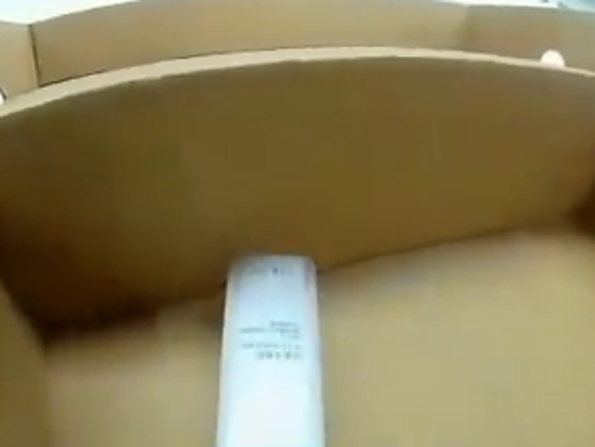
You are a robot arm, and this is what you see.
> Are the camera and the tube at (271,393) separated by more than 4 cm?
Yes
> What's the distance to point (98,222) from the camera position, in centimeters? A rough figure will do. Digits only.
11
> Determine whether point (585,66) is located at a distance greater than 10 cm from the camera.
Yes
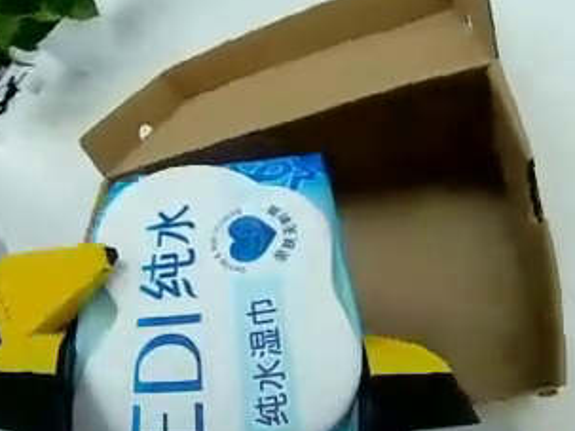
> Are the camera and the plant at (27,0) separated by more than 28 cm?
Yes
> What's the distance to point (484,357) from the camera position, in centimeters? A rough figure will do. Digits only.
20
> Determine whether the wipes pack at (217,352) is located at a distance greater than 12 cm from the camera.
No
